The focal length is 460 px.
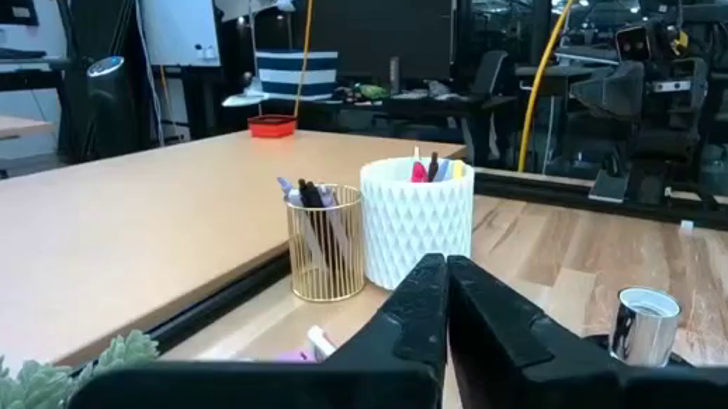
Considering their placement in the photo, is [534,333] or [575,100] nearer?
[534,333]

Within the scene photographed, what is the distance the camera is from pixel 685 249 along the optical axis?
0.546 meters

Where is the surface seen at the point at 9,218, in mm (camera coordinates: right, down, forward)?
(-558, 22, 753)

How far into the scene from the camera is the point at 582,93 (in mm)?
518

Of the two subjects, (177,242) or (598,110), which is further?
(177,242)

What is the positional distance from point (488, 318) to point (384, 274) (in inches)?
15.74

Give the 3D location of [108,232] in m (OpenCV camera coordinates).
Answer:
(-0.365, 0.040, 0.678)

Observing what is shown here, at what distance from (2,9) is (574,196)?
3.819 m

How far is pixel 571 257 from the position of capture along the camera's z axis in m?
0.537

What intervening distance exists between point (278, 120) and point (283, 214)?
82.4 cm

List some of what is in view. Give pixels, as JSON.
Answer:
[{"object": "wire pen cup", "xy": [323, 239]}]

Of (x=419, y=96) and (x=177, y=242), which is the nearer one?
(x=177, y=242)

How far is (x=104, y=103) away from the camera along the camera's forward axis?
1770mm

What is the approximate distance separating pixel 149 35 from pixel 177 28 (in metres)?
0.439

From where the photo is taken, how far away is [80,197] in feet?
2.789

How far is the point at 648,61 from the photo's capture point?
513mm

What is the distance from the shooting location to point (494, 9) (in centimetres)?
318.4

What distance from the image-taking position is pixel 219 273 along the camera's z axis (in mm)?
542
